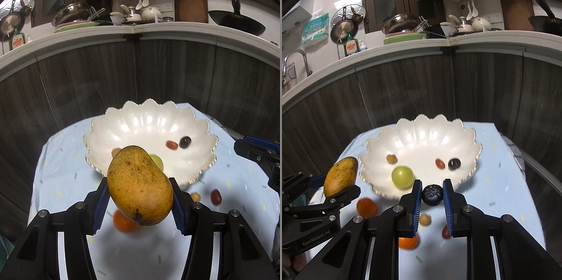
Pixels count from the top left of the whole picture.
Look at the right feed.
closer: the bowl at [421, 133] or the green grape at [402, 177]: the green grape
distance camera to the dark blueberry at [432, 195]: 0.11m
the green grape at [402, 177] span across: 0.05m
the brown longan at [391, 159]/the mango at [340, 175] farther from lens: the brown longan
